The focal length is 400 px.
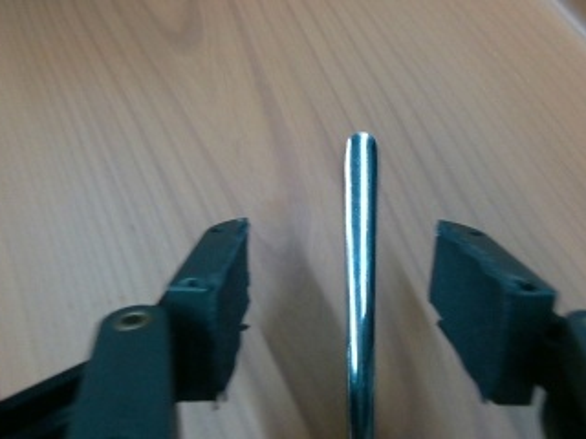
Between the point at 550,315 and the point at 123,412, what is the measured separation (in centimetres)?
6.6

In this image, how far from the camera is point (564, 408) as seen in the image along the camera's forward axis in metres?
0.06

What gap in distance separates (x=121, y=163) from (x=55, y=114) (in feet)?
0.12

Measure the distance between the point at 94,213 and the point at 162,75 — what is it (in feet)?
0.19

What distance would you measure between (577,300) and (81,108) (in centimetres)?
18.1

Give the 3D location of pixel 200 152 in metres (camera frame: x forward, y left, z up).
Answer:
(0.142, 0.033, 0.024)

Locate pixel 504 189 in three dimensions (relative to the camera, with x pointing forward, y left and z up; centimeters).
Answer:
(12.9, -7.0, 1.0)

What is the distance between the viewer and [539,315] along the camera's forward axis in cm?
6.5

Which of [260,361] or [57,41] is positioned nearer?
[260,361]

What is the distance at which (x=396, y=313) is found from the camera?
118 mm

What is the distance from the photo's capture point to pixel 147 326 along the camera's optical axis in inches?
2.52

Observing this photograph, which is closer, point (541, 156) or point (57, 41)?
point (541, 156)

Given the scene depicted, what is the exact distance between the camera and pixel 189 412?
0.11m

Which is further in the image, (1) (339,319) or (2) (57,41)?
(2) (57,41)

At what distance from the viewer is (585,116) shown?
0.445 feet

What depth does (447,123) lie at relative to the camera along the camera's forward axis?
0.455 feet

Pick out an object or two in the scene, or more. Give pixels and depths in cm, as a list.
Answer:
- handle (359,227): 12.5 cm

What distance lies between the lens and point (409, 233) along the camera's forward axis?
126 millimetres
